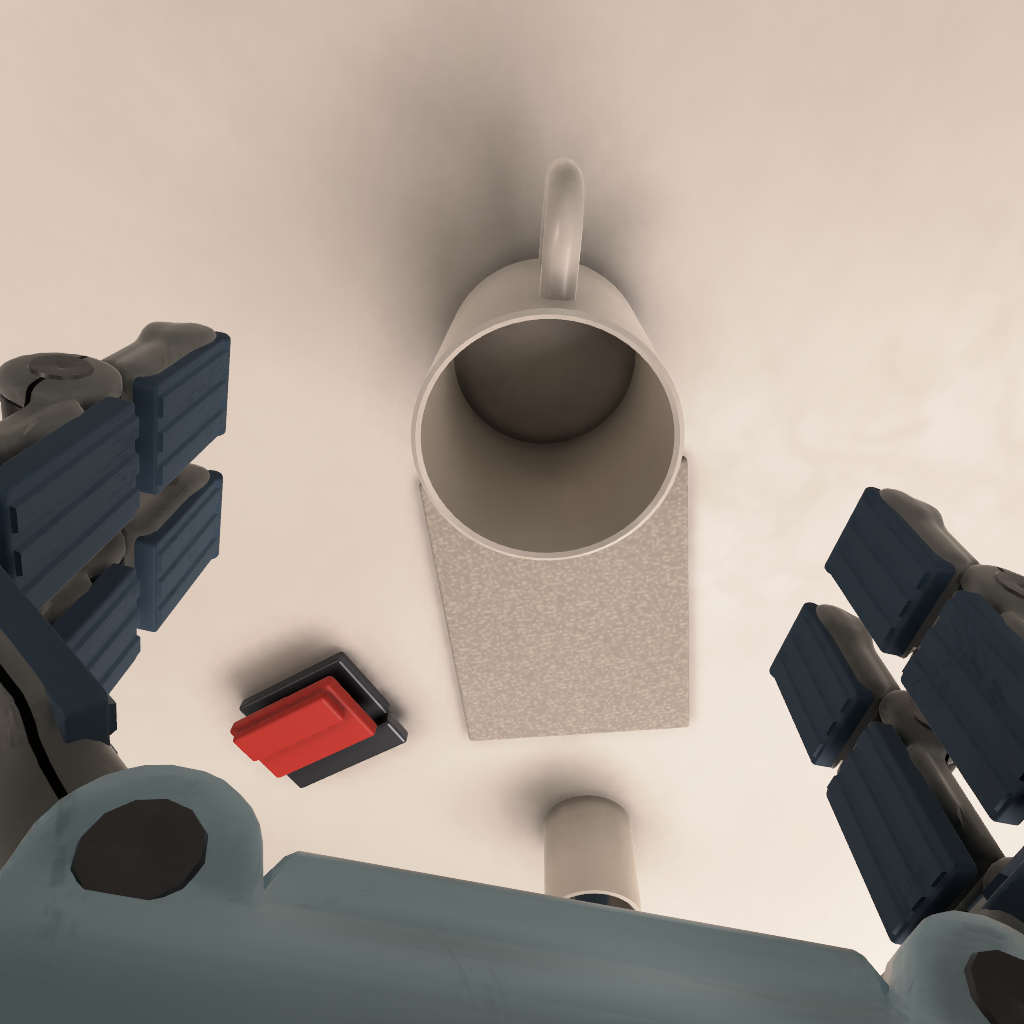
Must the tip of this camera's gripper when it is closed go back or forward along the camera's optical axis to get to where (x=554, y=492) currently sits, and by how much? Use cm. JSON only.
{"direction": "forward", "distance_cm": 13.5}

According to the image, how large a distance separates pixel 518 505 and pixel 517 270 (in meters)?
0.085

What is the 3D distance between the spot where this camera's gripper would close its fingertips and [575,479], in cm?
14.3

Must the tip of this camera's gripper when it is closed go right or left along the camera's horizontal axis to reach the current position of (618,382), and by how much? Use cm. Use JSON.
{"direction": "right", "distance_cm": 4.1}

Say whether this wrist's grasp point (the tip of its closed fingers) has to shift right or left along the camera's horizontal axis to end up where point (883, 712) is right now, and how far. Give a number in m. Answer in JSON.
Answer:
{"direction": "right", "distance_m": 0.061}

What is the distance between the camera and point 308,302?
303 mm

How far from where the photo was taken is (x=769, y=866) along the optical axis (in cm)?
46.2

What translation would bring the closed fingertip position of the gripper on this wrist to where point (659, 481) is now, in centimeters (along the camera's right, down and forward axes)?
(4.4, -1.1, 9.0)

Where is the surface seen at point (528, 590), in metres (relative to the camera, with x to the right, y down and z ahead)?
(0.008, 0.038, 0.360)

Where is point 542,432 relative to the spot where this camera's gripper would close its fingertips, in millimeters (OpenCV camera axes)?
(10, -36, 172)

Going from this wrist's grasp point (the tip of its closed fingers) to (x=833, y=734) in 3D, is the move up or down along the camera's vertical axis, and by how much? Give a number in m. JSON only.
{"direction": "down", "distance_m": 0.039}

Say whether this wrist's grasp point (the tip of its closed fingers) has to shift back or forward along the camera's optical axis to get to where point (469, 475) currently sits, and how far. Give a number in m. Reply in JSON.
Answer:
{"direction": "forward", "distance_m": 0.123}

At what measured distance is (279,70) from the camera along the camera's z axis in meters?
0.263

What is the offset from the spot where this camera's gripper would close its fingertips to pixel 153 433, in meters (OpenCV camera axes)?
(-0.057, -0.013, -0.037)

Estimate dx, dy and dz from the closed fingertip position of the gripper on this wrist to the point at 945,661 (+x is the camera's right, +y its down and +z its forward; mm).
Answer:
(61, 21, -37)

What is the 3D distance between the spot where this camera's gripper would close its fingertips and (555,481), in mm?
144

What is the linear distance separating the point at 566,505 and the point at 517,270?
3.44 inches

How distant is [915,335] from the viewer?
30.2 cm

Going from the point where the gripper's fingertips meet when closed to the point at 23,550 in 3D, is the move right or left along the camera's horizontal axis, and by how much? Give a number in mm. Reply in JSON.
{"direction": "left", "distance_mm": 58}

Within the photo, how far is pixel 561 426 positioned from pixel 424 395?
4.23 inches
